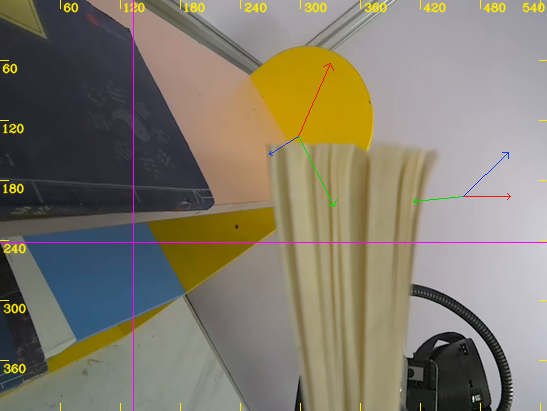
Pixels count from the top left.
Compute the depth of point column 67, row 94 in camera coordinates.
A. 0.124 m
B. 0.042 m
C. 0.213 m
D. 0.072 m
C.
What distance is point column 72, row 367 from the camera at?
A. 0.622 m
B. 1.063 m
A.
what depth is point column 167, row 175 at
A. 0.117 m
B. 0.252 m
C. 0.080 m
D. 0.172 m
B.
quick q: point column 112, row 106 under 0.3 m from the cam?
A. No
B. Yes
B.
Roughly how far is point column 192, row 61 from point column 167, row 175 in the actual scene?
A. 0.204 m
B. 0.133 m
A.
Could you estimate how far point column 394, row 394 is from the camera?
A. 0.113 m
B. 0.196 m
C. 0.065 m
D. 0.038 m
C.
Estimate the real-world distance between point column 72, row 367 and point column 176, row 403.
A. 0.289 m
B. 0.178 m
B.
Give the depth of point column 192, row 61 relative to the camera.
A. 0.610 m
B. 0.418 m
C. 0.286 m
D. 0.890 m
B.
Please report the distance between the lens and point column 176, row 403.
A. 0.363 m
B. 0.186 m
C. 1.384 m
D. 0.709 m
D.
